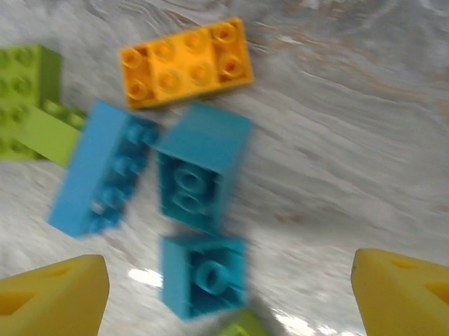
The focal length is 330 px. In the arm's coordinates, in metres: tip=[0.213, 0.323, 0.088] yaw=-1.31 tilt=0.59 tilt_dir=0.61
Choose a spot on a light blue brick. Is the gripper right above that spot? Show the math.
Light blue brick: pixel (109, 160)
Where the gripper would land: (261, 229)
Gap right in the picture: about -0.063 m
Gap up in the picture: about 0.035 m
Picture right, in the arm's axes = (cos(yaw), sin(yaw)) = (cos(-1.31), sin(-1.31)) = (0.258, -0.966)
Picture up, in the arm's axes = (-sin(yaw), cos(yaw)) = (0.966, 0.258)
Move = gap right * picture right + gap up * picture up = -0.063 * (0.258, -0.966) + 0.035 * (0.966, 0.258) = (0.018, 0.070) m
New position = tip + move = (0.213, 0.323) + (0.018, 0.070) = (0.231, 0.393) m
Length of the move = sqrt(0.018^2 + 0.070^2) = 0.072 m
Lined up (within 0.02 m)? 0.072 >= 0.02, so no
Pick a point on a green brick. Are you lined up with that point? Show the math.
Green brick: pixel (26, 72)
Where the gripper would land: (261, 229)
Gap right in the picture: about -0.121 m
Gap up in the picture: about 0.085 m
Picture right, in the arm's axes = (cos(yaw), sin(yaw)) = (cos(-1.31), sin(-1.31)) = (0.258, -0.966)
Picture up, in the arm's axes = (-sin(yaw), cos(yaw)) = (0.966, 0.258)
Move = gap right * picture right + gap up * picture up = -0.121 * (0.258, -0.966) + 0.085 * (0.966, 0.258) = (0.051, 0.139) m
New position = tip + move = (0.213, 0.323) + (0.051, 0.139) = (0.264, 0.462) m
Length of the move = sqrt(0.051^2 + 0.139^2) = 0.148 m
Lined up (within 0.02 m)? 0.148 >= 0.02, so no
